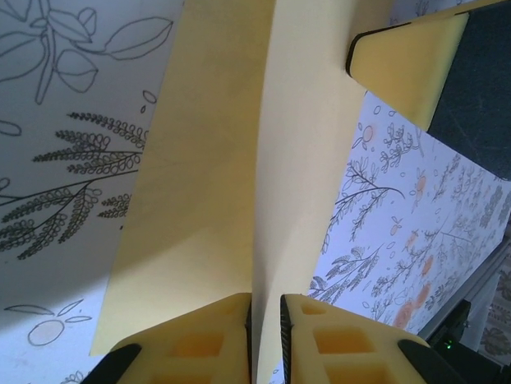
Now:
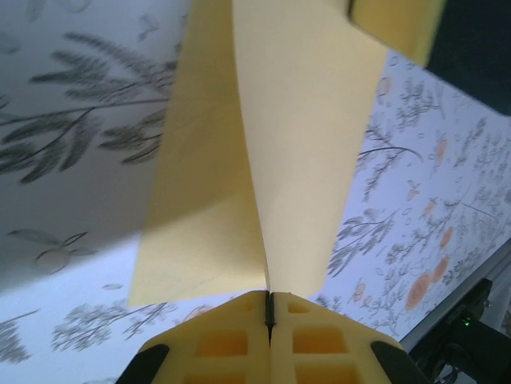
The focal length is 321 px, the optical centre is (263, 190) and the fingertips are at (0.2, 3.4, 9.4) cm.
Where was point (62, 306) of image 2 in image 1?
[54, 376]
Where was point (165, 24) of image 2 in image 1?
[164, 96]
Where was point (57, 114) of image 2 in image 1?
[57, 189]
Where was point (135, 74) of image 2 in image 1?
[135, 145]
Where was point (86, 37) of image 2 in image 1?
[88, 115]
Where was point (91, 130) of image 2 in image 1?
[91, 201]
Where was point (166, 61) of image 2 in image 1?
[166, 129]
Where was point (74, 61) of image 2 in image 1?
[75, 138]
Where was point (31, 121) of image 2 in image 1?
[31, 198]
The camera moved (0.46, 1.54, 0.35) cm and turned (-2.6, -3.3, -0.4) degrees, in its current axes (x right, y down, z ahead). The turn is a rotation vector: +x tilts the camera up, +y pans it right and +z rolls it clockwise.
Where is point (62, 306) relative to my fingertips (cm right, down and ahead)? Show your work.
In image 1: (54, 376)
Lens distortion: small
Without the rotation = (54, 376) rotated by (2.6, 3.3, 0.4) degrees = (83, 350)
Disparity in y = 350 − 306 = 44 px
Pixels from centre = 350 − 190 = 160 px
Depth = (focal length × move down − pixels from centre × move ahead) ÷ disparity = (321 × 1.54 − 160 × 0.35) ÷ 44 = (494.34 − 56) ÷ 44 = 438.34 ÷ 44 = 10.0 cm
Right of the camera = (x − centre x) × depth ÷ focal length = (62 − 263) × 10.0 ÷ 321 = -6.3 cm
Down from the camera = (y − centre y) × depth ÷ focal length = (306 − 190) × 10.0 ÷ 321 = 3.6 cm
Offset = (right, down, depth) − fingertips = (-6.3, 3.6, 10.0) − (0.2, 3.4, 9.4) = (-6.5, 0.2, 0.6) cm
Would the fingertips close on that exact spot? no
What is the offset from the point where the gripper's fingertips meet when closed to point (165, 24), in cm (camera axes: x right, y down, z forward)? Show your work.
In image 1: (164, 96)
Lens distortion: small
Without the rotation = (164, 96) rotated by (2.6, 3.3, 0.4) degrees = (183, 81)
Disparity in y = 81 − 24 = 57 px
Pixels from centre = 81 − 190 = -109 px
Depth = (focal length × move down − pixels from centre × move ahead) ÷ disparity = (321 × 1.54 − (-109) × 0.35) ÷ 57 = (494.34 − (-38.15)) ÷ 57 = 532.49 ÷ 57 = 9.3 cm
Right of the camera = (x − centre x) × depth ÷ focal length = (165 − 263) × 9.3 ÷ 321 = -2.8 cm
Down from the camera = (y − centre y) × depth ÷ focal length = (24 − 190) × 9.3 ÷ 321 = -4.8 cm
Offset = (right, down, depth) − fingertips = (-2.8, -4.8, 9.3) − (0.2, 3.4, 9.4) = (-3.0, -8.2, -0.1) cm
Would the fingertips close on that exact spot? no
